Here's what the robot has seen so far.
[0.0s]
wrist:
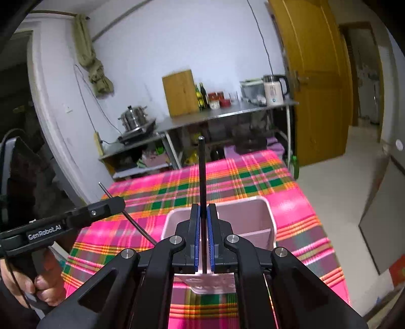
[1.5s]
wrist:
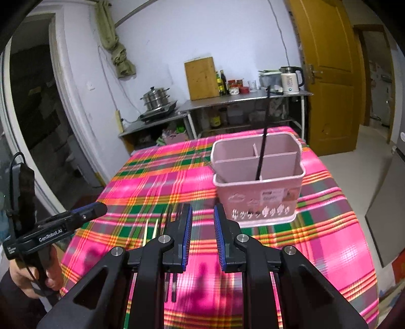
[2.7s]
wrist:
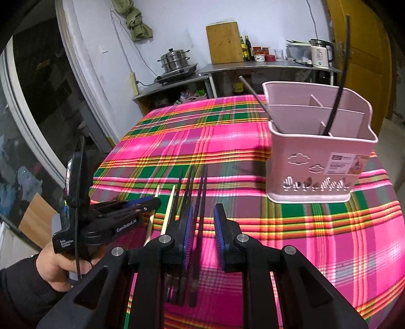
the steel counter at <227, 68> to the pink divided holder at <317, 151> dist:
110.9 cm
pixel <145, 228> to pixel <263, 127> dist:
32.6 cm
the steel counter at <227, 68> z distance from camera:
96.1 cm
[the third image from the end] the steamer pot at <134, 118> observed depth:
126.5 cm
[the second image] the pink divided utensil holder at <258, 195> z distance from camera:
23.1 cm
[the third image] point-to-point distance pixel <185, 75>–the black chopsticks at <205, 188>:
116.9 cm
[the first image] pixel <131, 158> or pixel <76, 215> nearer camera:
pixel <76, 215>
